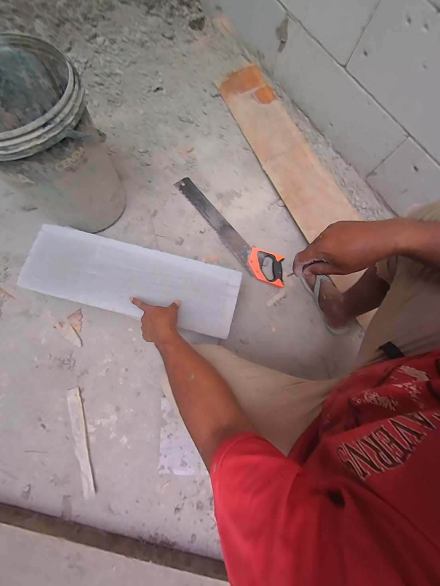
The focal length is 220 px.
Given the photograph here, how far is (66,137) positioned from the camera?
500 mm

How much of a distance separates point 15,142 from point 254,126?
2.651 ft

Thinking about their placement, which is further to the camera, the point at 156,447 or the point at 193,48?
the point at 193,48

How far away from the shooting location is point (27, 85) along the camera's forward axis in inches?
23.54

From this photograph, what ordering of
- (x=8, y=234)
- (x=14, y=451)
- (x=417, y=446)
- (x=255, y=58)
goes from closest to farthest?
(x=417, y=446), (x=14, y=451), (x=8, y=234), (x=255, y=58)

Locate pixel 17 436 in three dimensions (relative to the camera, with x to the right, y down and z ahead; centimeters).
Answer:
(-60.7, 43.1, 67.0)

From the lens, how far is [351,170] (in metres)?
0.883

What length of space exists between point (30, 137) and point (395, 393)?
767 mm

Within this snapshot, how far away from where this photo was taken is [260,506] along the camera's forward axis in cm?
21.0

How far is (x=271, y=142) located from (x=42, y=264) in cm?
89.9

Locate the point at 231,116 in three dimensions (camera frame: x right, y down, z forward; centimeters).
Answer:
(4.7, -73.2, 92.9)

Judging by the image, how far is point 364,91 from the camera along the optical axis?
70.6 cm

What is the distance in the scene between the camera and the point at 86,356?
2.389ft

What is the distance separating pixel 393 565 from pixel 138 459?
723mm

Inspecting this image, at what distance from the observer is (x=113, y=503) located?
25.06 inches

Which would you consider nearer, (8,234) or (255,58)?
(8,234)

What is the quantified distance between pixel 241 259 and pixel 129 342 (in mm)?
477

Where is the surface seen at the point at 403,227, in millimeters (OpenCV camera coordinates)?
(253, -90, 309)

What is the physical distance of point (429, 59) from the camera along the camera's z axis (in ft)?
1.905

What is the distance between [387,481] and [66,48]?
1632 mm

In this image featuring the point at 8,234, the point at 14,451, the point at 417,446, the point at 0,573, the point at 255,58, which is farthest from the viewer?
the point at 255,58

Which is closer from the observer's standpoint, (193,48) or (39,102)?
(39,102)

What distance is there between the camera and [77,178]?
60.6 cm
